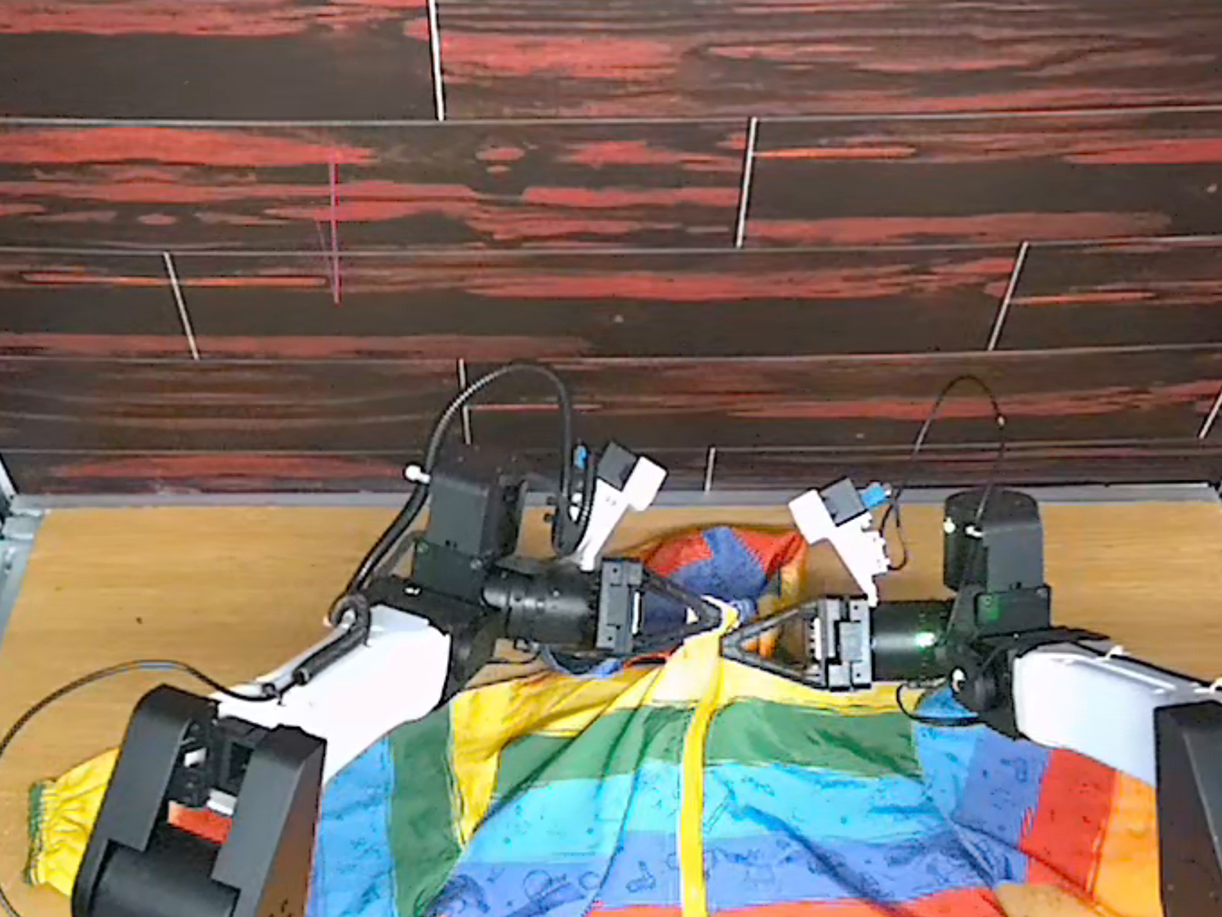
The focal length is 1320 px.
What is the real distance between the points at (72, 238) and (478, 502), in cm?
46.0
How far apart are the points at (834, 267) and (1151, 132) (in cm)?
24.5
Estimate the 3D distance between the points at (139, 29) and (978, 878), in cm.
84.2
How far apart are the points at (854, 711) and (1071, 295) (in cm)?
38.9
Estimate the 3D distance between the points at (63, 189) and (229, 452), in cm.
28.8
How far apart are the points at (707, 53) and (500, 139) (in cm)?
15.9
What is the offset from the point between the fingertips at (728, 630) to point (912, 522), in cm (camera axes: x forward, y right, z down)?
-1.2, 12.4, -7.4
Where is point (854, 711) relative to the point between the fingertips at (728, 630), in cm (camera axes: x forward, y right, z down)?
10.3, 11.1, 6.3
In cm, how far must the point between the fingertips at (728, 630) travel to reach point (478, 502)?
21.1
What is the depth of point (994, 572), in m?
0.845
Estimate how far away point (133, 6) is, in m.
0.893
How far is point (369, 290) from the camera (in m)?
1.067
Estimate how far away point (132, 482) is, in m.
1.237
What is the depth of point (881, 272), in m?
1.061
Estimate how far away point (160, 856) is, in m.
0.610
